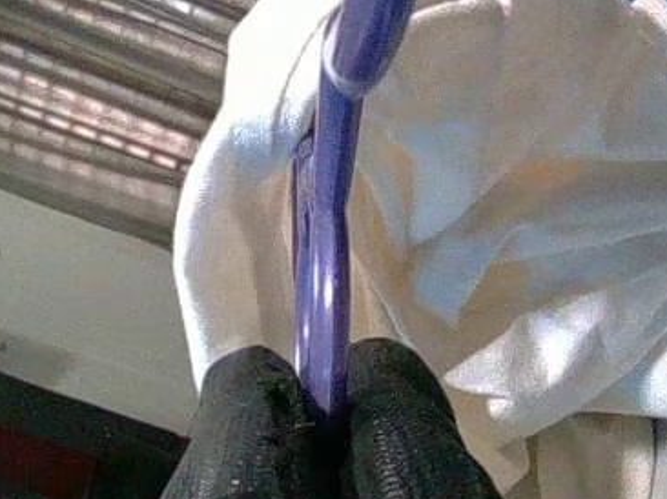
> depth from camera for the spot at pixel (312, 421)
Answer in cm. Tell me briefly.
7.9cm.
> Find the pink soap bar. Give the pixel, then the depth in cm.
I can't find the pink soap bar in this picture.
> closer one? the spot at pixel (636, 277) / the purple bar
Answer in a sentence.
The purple bar is the nearer one.
> Determine whether the spot at pixel (440, 483) is positioned at a distance of less than 10cm from the camera.
Yes
